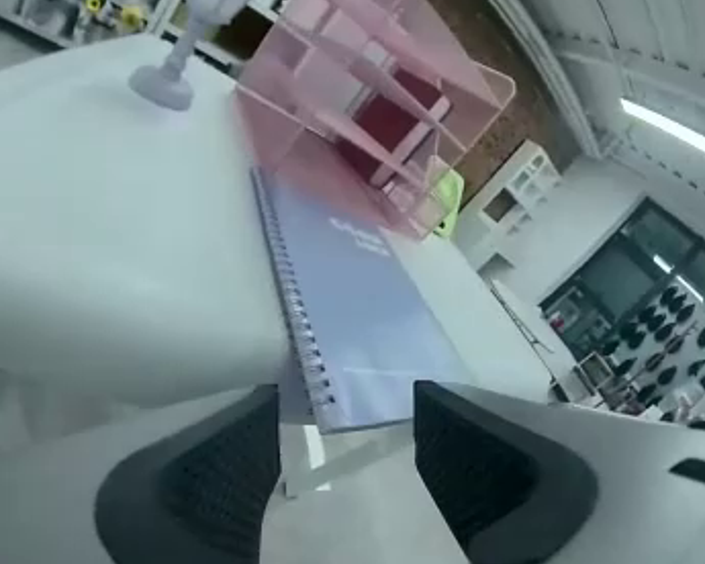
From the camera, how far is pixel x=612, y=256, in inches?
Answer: 133.1 in
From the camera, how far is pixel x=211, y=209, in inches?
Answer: 8.0 in
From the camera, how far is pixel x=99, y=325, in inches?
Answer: 4.3 in
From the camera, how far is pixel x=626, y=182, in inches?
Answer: 123.3 in
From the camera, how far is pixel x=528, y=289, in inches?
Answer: 153.6 in
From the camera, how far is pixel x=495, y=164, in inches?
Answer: 135.5 in
